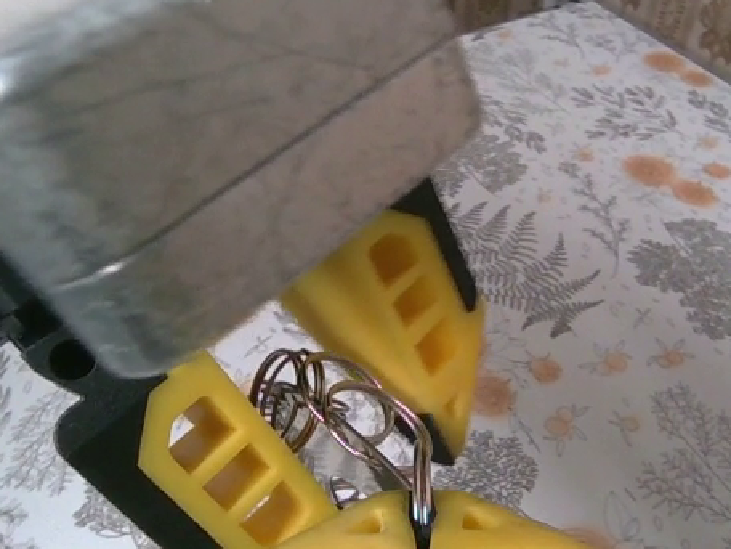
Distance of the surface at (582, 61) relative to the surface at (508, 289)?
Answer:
320mm.
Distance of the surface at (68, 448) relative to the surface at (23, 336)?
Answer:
23mm.
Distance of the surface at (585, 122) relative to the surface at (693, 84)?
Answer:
130mm.
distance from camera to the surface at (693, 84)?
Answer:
577mm.
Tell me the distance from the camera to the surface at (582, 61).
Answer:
617mm.
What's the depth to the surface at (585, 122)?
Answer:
546mm.
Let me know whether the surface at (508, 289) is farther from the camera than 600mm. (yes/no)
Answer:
No.
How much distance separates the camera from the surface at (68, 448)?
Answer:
97mm.
